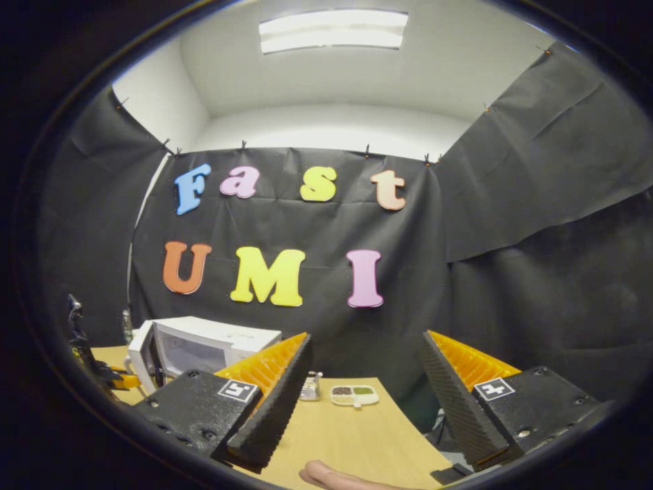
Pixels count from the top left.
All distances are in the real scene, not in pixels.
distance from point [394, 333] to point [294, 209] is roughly 870 mm
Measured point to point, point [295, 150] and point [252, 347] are 1242 mm apart.
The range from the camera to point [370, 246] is 1081 mm.
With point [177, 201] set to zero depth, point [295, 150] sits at 203 mm.
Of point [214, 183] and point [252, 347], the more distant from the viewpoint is point [214, 183].
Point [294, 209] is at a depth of 1137 mm.
